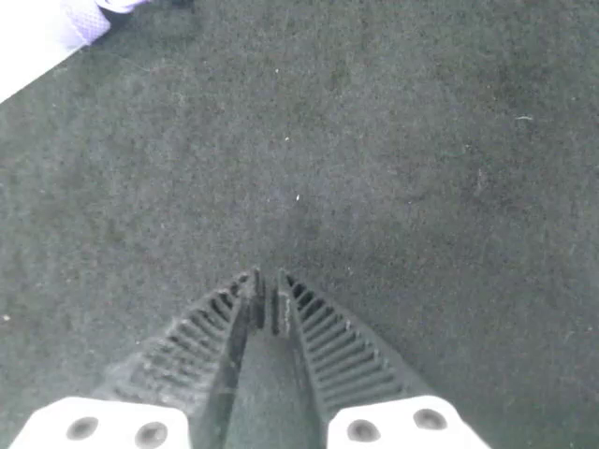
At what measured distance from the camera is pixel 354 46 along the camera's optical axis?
0.140 meters

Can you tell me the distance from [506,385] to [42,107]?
0.568 ft

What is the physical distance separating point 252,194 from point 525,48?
11.0 centimetres

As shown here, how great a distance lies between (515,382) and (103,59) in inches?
6.65

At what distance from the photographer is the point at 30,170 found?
136mm

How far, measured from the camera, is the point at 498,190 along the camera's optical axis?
148 mm

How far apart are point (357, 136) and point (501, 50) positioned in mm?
63

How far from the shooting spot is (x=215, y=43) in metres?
0.140

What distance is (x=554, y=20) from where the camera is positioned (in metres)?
0.152

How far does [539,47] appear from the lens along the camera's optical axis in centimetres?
15.1

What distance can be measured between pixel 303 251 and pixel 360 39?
72mm

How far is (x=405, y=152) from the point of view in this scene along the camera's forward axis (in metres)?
0.137

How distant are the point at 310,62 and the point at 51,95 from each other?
0.085m

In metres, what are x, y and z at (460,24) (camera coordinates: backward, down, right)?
(-0.151, -0.070, 0.059)

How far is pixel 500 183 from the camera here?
148 mm

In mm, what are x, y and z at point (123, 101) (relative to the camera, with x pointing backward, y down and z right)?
(-139, -39, -56)

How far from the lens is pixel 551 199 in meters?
0.148

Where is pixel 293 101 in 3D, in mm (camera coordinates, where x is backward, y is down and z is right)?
(-139, -39, 0)
